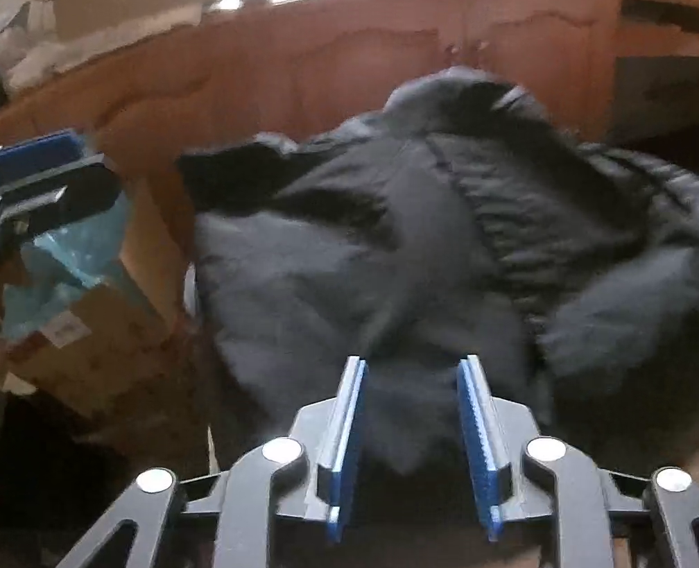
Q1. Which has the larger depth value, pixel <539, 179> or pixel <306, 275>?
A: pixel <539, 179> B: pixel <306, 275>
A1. A: pixel <539, 179>

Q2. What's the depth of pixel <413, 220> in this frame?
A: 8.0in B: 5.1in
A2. A: 8.0in

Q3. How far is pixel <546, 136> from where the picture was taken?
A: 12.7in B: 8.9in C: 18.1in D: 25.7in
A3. B: 8.9in

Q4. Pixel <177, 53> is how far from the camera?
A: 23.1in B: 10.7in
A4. A: 23.1in

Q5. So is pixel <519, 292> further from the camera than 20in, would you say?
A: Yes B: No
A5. B: No

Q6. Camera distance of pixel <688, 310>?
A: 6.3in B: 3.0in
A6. A: 6.3in

